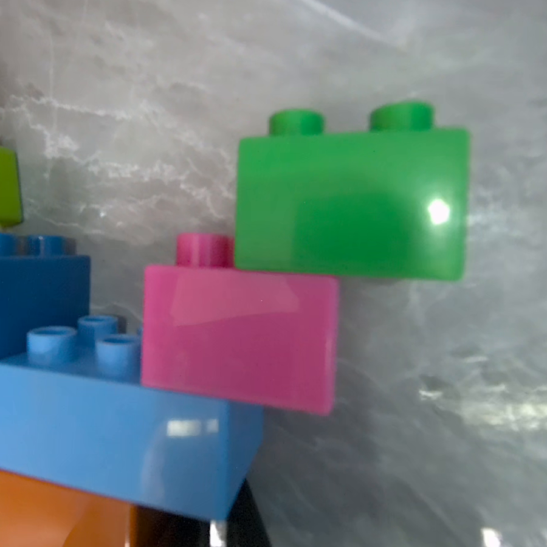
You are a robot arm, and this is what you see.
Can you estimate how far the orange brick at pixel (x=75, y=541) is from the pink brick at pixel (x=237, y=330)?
4.9 cm
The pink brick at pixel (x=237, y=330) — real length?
3.1 cm
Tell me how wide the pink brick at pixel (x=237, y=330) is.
1.9 cm
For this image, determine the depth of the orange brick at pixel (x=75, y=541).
7.5 cm
